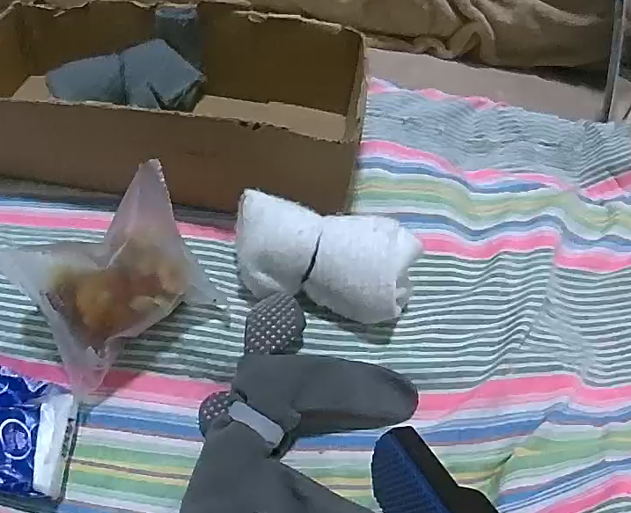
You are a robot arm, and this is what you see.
What's the extra depth of the spot at (502, 43) beyond the spot at (567, 374)?
=> 10.6 in
Range to the spot at (454, 111)?
=> 15.9 in
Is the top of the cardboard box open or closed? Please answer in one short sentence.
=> The top of the cardboard box is open.
Identify the one closer to the camera: the blue tissue pack at pixel (3, 427) or the striped cloth at pixel (525, 318).
=> The blue tissue pack
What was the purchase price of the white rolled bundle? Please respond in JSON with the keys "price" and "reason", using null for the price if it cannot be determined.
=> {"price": null, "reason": "The purchase price cannot be determined from the photo."}
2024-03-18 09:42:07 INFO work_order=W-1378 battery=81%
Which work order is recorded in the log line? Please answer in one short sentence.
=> The recorded work order is W-1378.
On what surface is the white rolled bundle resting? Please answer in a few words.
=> A multicoloured striped cloth.
